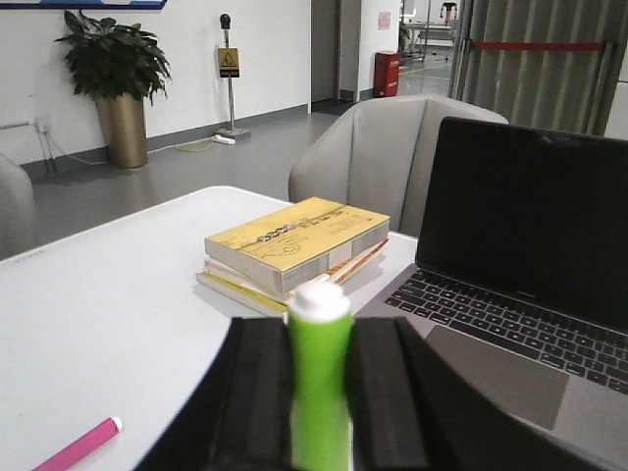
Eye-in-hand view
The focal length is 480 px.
**how far between the spot at (365, 308) and the spot at (626, 385)
In mm, please. Number only.**
266

**What's the range from the camera to the spot at (626, 385), in mm? Number only.**
465

**Estimate the camera's range to the spot at (365, 308). In mm, please. Number only.**
572

**Do you think the spot at (363, 357) or the spot at (112, 304) is closer to the camera?**
spot at (363, 357)

**What distance is the spot at (597, 202) from the camera at, in mm? Number only.**
536

